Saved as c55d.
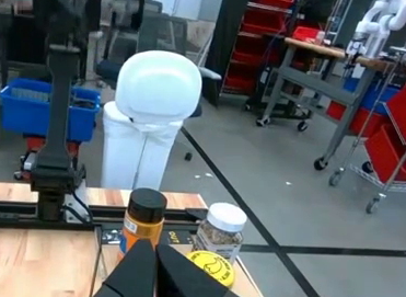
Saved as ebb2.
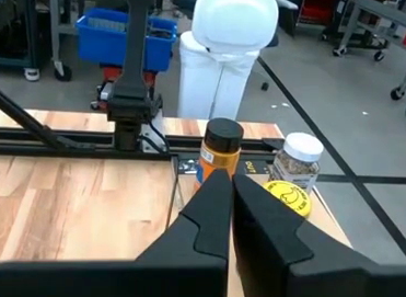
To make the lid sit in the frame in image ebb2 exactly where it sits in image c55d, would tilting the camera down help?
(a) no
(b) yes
(a)
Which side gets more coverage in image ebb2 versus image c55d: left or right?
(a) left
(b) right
(a)
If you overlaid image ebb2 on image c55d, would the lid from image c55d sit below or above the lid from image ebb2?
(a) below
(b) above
(a)
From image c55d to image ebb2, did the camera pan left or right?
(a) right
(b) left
(b)
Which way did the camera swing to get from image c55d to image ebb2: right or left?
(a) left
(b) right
(a)
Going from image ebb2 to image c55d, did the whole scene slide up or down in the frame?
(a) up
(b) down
(b)
